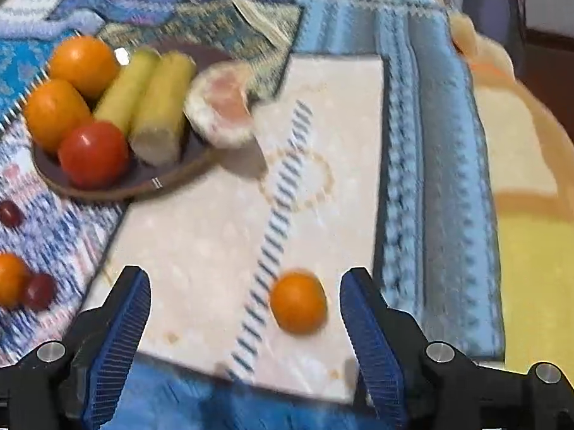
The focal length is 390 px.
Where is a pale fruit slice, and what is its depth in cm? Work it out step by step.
Position in the image: (223, 104)
Edge pixels: (183, 106), (248, 104)
Apparent size = sqrt((248 - 183)^2 + (106 - 104)^2) = 65 px
Physical size: about 4.7 cm
Depth = focal length * physical size / apparent size = 390 * 4.7 / 65 = 28.2 cm
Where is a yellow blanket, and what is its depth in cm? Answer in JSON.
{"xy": [544, 205], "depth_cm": 23.3}
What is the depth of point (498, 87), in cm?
30.3
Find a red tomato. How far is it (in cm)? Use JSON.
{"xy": [93, 153], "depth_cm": 24.7}
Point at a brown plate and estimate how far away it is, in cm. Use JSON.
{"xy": [119, 190], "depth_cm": 25.8}
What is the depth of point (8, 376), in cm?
6.7
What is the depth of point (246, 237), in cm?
24.8
